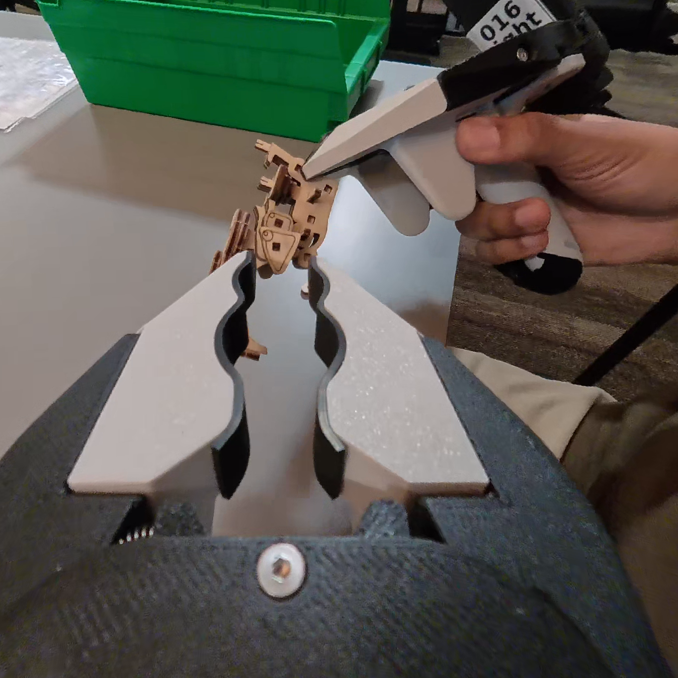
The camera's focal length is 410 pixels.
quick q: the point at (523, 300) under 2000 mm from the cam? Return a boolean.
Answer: true
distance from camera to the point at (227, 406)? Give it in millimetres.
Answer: 76 mm.
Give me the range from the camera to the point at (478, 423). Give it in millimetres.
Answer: It's about 80 mm away.
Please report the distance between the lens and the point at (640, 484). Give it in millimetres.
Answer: The point at (640, 484) sits about 228 mm away.
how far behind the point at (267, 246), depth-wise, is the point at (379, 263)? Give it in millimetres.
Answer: The point at (379, 263) sits 129 mm further back.
